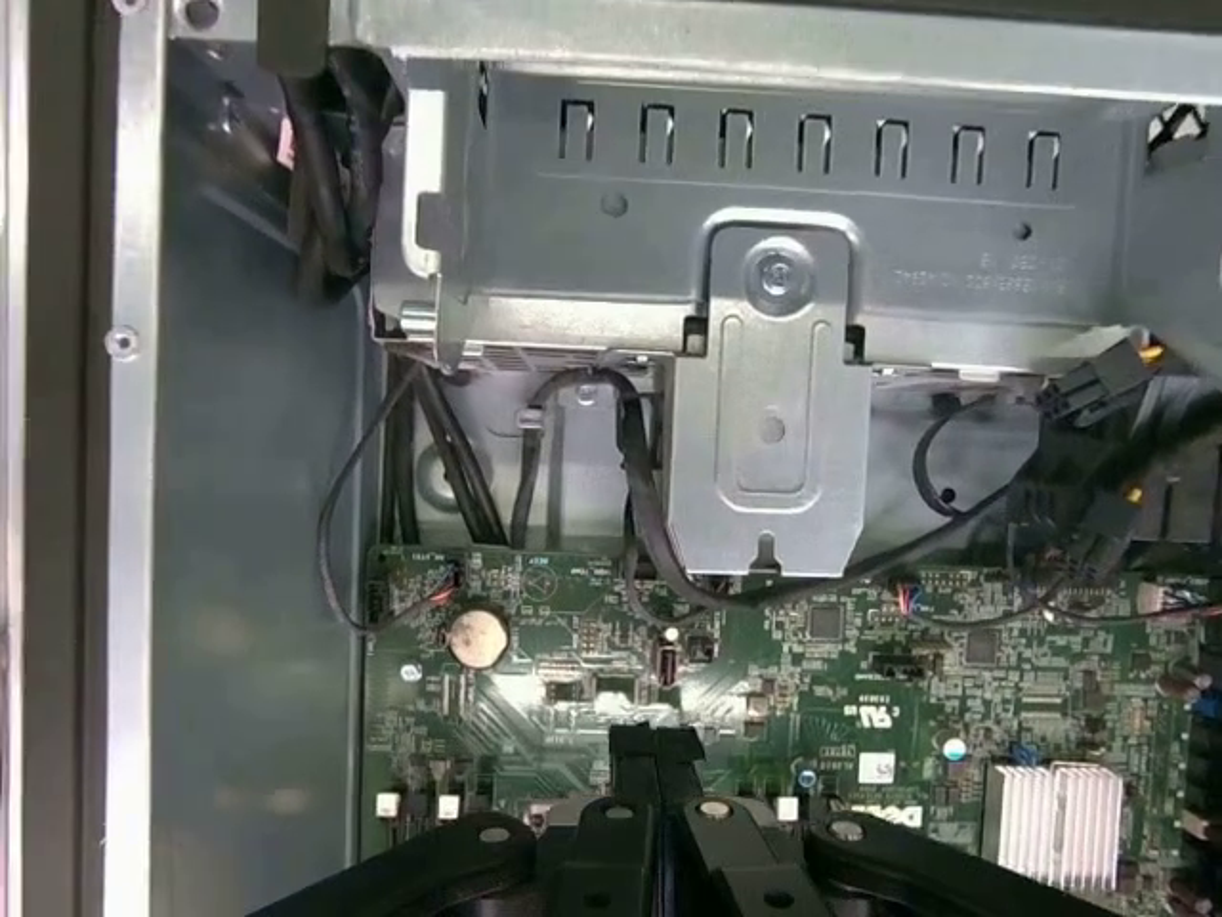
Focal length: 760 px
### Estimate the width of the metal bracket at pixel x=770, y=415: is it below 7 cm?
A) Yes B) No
A) Yes

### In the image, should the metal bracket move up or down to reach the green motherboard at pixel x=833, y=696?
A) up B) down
B) down

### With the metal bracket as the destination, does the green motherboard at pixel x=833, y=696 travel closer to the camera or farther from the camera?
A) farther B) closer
B) closer

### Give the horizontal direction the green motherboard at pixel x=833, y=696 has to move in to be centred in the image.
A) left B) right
A) left

